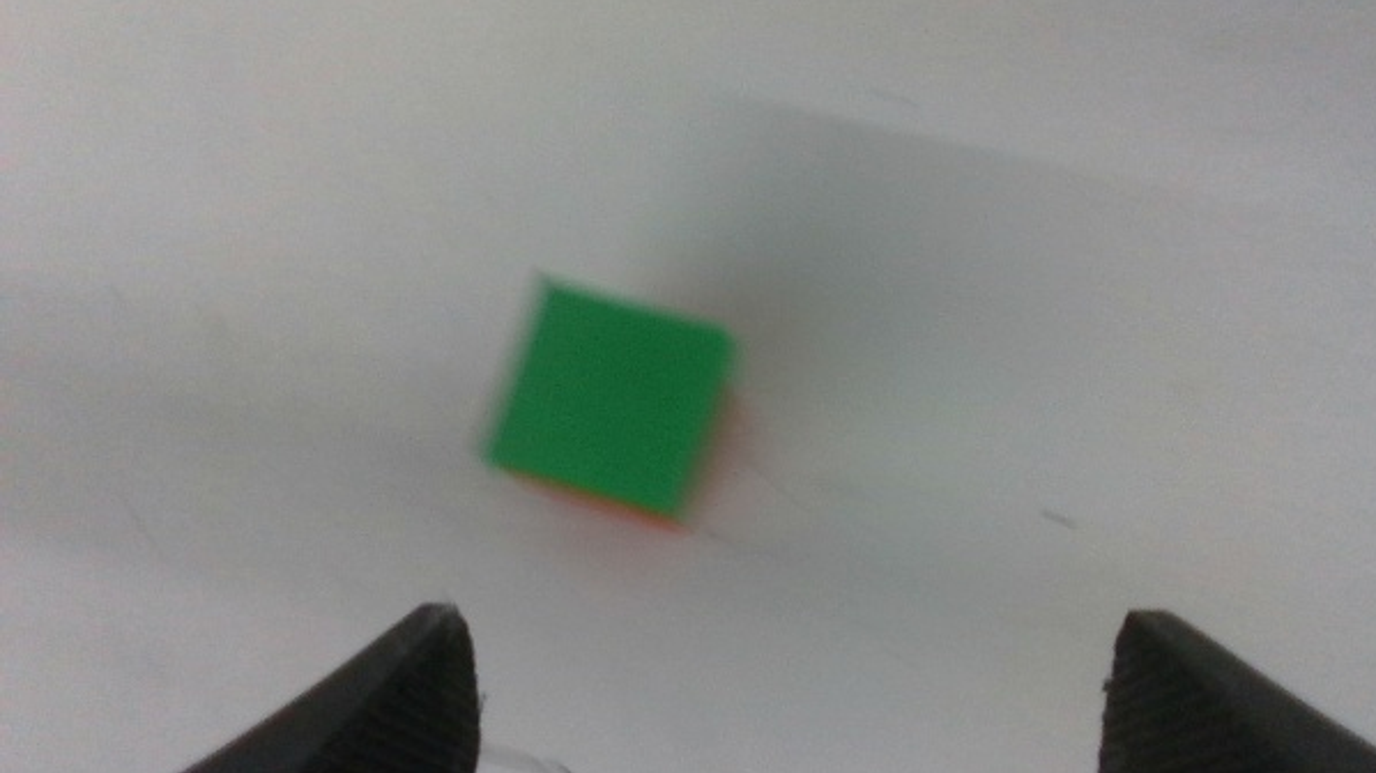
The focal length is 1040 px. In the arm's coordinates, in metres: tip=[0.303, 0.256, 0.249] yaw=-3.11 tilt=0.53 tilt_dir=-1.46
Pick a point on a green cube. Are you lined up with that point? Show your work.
Green cube: at (613, 399)
Spot straight below the gripper: (789, 618)
Gap right in the picture ≈ -0.043 m
Gap up in the picture ≈ 0.056 m
Picture right, in the arm's axes = (cos(yaw), sin(yaw)) = (cos(-3.11), sin(-3.11)) = (-1.000, -0.032)
Picture up, in the arm's axes = (-sin(yaw), cos(yaw)) = (0.032, -1.000)
Move = gap right × picture right + gap up × picture up = -0.043 × (-1.000, -0.032) + 0.056 × (0.032, -1.000) = (0.045, -0.055) m
Target = tip + move = (0.303, 0.256) + (0.045, -0.055) = (0.348, 0.201) m
Distance to move = √(0.045² + (-0.055)²) = 0.071 m
Lined up (within 0.02 m)? 0.071 ≥ 0.02, so no
